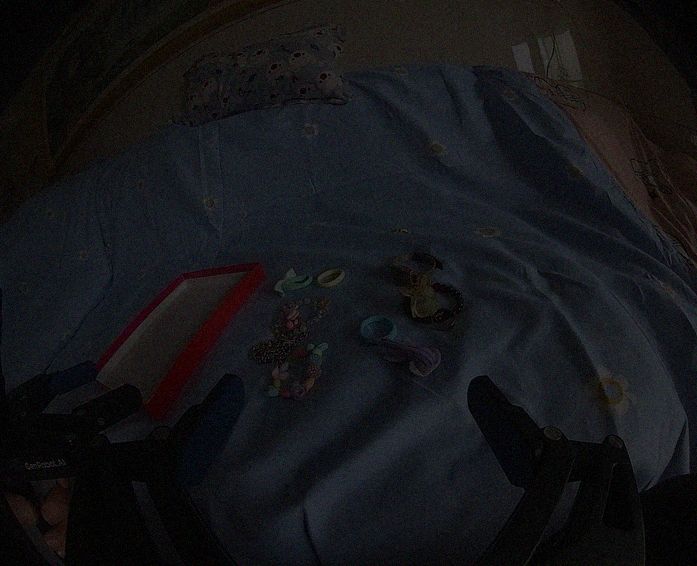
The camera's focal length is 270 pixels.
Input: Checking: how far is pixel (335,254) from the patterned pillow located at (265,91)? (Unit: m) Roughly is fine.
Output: 0.55 metres
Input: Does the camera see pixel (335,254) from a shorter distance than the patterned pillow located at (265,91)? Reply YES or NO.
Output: YES
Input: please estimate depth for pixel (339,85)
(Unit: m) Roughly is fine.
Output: 0.54 metres
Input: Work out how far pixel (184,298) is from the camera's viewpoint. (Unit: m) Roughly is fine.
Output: 0.42 metres
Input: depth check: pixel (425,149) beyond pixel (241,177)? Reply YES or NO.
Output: NO
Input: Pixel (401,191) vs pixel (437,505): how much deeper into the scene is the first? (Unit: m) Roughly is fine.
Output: 0.42 metres
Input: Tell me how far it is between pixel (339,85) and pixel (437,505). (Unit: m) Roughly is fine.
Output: 0.81 metres
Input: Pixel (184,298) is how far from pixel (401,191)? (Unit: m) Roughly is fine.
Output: 0.49 metres
